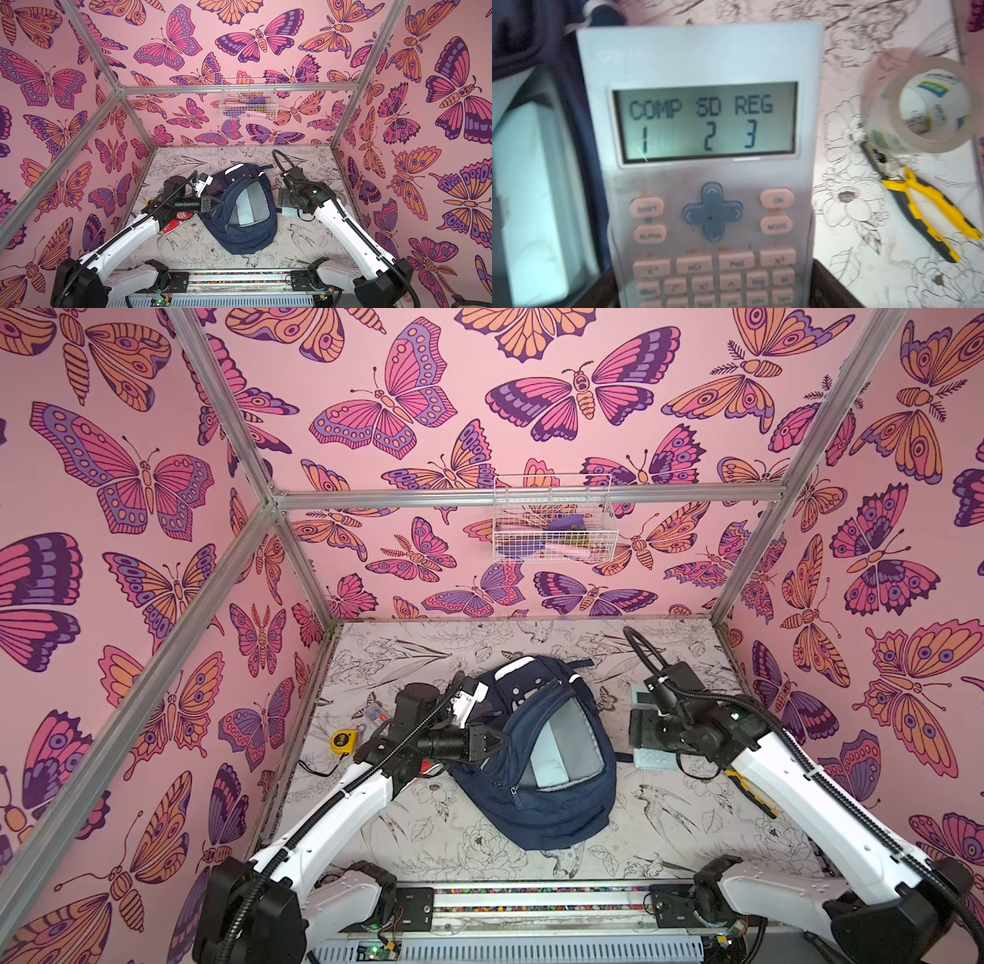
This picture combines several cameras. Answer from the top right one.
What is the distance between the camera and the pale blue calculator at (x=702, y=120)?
It's about 6.5 cm away.
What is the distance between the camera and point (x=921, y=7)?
It's about 31.5 cm away.
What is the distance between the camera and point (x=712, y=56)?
It's about 6.2 cm away.
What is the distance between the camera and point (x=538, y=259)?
It's about 16.6 cm away.
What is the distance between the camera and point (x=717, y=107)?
It's about 6.5 cm away.
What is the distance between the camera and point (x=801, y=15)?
It's about 30.4 cm away.
